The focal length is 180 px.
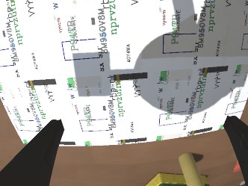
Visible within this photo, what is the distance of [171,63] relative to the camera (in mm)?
157

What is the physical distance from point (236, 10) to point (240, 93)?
101mm

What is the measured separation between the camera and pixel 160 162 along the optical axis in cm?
24.2

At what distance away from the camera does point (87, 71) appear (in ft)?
0.52

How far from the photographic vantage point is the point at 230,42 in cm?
14.7

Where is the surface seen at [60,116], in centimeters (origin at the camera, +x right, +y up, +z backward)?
(-7.0, -2.7, -18.6)

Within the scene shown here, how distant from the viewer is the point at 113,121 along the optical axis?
0.19 meters

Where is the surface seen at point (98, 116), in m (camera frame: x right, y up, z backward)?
(-0.027, -0.026, -0.187)

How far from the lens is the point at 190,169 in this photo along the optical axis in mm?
210

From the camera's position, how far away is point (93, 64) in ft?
0.51

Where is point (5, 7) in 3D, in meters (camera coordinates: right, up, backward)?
(-0.106, 0.070, -0.119)

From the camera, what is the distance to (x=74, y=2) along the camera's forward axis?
123mm

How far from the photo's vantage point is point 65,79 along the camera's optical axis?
16.1 centimetres
